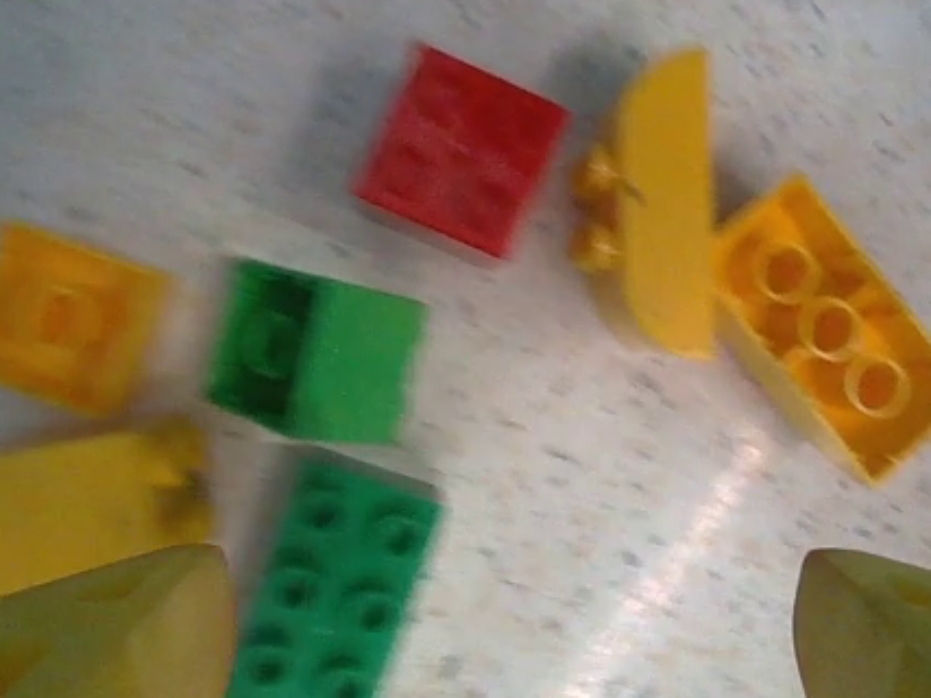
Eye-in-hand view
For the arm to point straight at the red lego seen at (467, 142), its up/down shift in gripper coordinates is 2.4 centimeters up.
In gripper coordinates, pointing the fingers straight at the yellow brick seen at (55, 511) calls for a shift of 8.4 centimeters left and 3.5 centimeters down.
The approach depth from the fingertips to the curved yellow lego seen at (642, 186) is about 9.2 centimeters.
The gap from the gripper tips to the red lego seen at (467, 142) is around 8.9 centimeters.
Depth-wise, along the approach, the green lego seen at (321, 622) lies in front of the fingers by 5.3 centimeters.
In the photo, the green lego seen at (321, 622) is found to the left of the gripper.
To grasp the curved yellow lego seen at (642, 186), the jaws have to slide right.
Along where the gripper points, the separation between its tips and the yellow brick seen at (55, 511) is 5.0 centimeters.
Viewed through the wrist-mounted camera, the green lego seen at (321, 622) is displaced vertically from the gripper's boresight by 6.6 centimeters down.
